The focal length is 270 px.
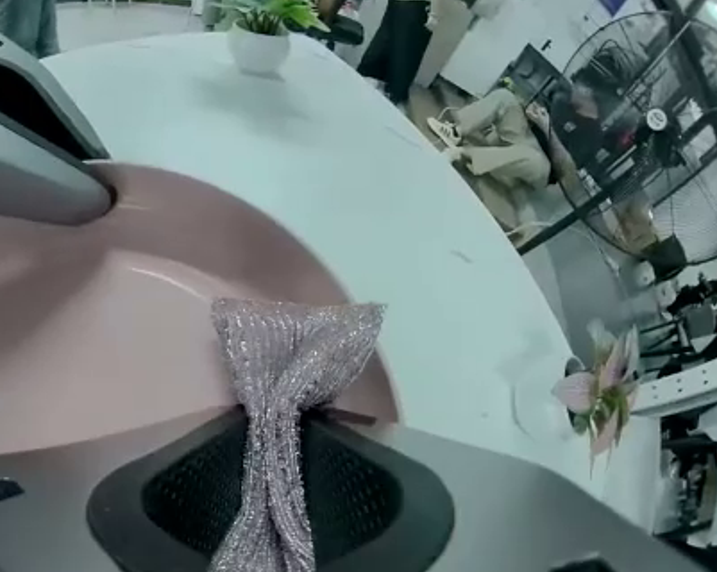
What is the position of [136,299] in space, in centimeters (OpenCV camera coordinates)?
(-10.1, 0.8, 9.6)

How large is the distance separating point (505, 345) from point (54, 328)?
0.941ft

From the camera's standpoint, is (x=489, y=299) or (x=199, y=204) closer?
(x=199, y=204)

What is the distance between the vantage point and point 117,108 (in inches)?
4.91

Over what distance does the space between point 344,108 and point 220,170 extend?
0.16 m

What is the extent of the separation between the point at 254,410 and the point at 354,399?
0.146 ft

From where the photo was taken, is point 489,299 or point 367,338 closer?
point 367,338

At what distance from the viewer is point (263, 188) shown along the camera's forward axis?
159mm

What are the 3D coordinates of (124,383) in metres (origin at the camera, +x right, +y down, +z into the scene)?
(-0.096, 0.045, 0.083)

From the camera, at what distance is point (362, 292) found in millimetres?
163

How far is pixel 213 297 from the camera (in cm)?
11.4

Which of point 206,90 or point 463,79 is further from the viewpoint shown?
point 463,79

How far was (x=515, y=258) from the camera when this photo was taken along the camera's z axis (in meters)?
0.27

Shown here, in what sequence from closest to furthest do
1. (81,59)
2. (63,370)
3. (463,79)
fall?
(63,370), (81,59), (463,79)

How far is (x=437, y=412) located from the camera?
6.24 inches

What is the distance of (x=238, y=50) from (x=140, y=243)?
21.7 centimetres

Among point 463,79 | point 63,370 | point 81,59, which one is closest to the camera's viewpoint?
point 63,370

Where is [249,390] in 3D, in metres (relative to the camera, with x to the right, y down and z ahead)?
(-0.042, 0.043, 0.098)

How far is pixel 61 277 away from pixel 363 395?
0.502 ft

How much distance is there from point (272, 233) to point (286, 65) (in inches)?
10.29

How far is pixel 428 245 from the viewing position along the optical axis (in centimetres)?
20.9

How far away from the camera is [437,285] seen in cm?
19.7

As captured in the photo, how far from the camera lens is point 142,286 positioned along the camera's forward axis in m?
0.10
